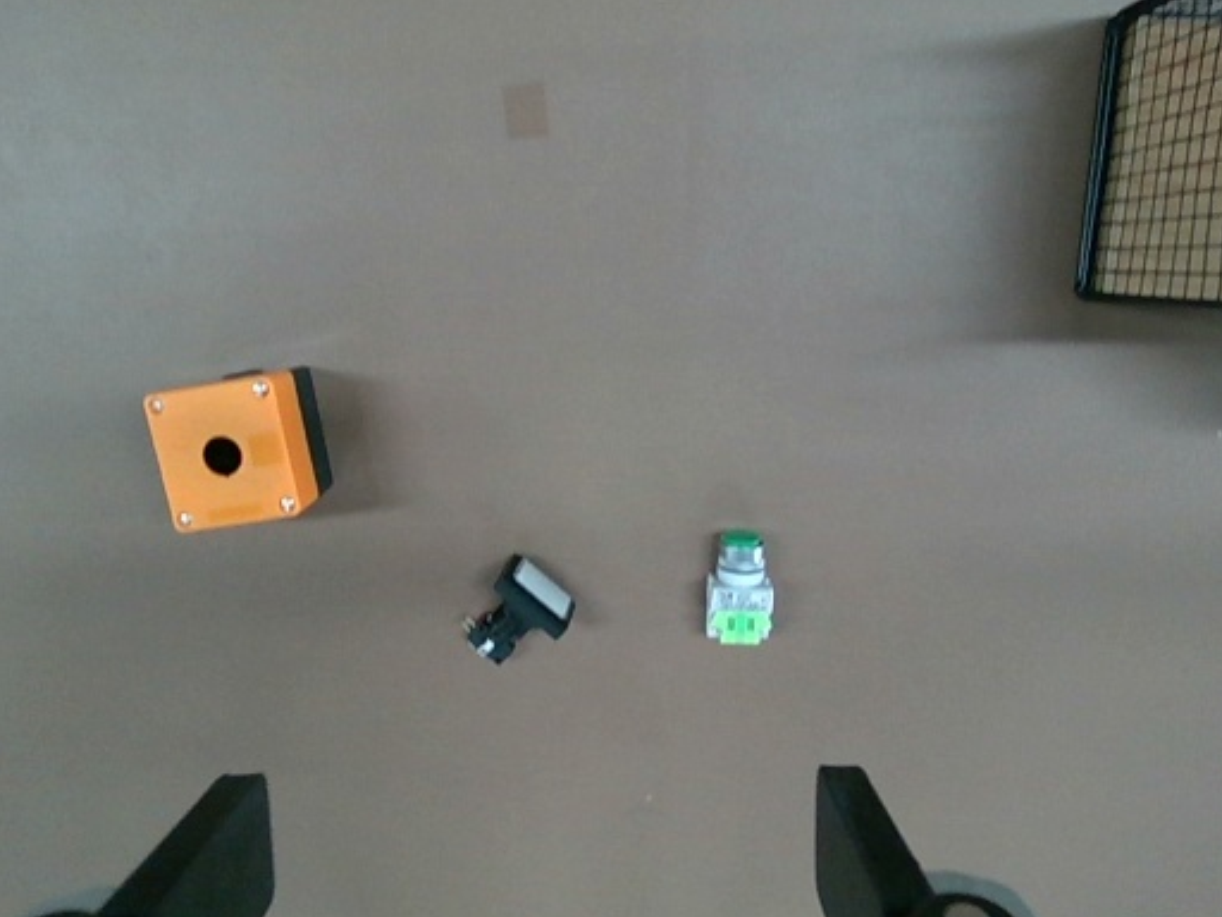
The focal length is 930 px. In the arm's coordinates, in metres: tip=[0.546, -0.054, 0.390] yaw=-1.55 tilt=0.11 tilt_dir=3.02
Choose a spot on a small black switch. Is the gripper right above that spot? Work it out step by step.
Small black switch: pixel (516, 610)
Where the gripper would land: (602, 411)
Gap right in the picture ≈ -0.052 m
Gap up in the picture ≈ -0.111 m
Picture right, in the arm's axes = (cos(yaw), sin(yaw)) = (cos(-1.55), sin(-1.55)) = (0.021, -1.000)
Picture up, in the arm's axes = (-sin(yaw), cos(yaw)) = (1.000, 0.021)
Move = gap right × picture right + gap up × picture up = -0.052 × (0.021, -1.000) + (-0.111) × (1.000, 0.021) = (-0.112, 0.050) m
Target = tip + move = (0.546, -0.054) + (-0.112, 0.050) = (0.434, -0.004) m
Length of the move = √((-0.112)² + 0.050²) = 0.123 m
Lined up (within 0.02 m)? 0.123 ≥ 0.02, so no
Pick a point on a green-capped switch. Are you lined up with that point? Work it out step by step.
Green-capped switch: pixel (738, 591)
Where the gripper would land: (602, 411)
Gap right in the picture ≈ 0.079 m
Gap up in the picture ≈ -0.106 m
Picture right, in the arm's axes = (cos(yaw), sin(yaw)) = (cos(-1.55), sin(-1.55)) = (0.021, -1.000)
Picture up, in the arm's axes = (-sin(yaw), cos(yaw)) = (1.000, 0.021)
Move = gap right × picture right + gap up × picture up = 0.079 × (0.021, -1.000) + (-0.106) × (1.000, 0.021) = (-0.104, -0.081) m
Target = tip + move = (0.546, -0.054) + (-0.104, -0.081) = (0.442, -0.135) m
Length of the move = √((-0.104)² + (-0.081)²) = 0.132 m
Lined up (within 0.02 m)? 0.132 ≥ 0.02, so no
